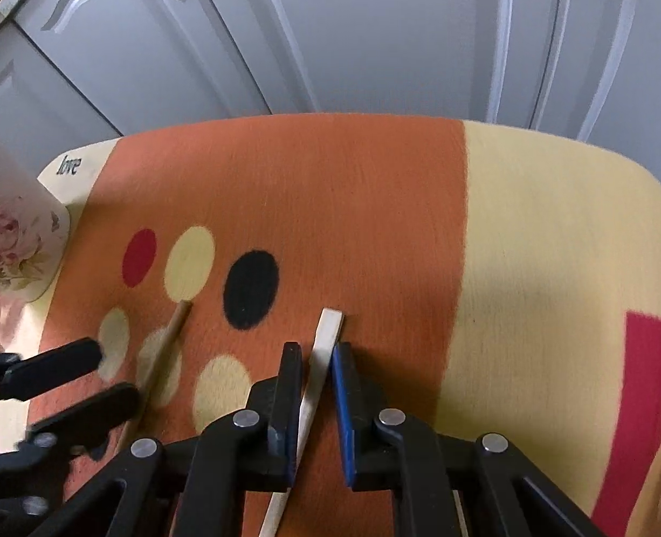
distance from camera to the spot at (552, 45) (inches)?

approx. 10.8in

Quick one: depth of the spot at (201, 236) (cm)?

approx. 16.5cm

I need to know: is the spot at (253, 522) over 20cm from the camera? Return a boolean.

false

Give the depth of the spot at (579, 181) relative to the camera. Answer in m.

approx. 0.129m

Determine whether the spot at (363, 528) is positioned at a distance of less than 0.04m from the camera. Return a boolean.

false

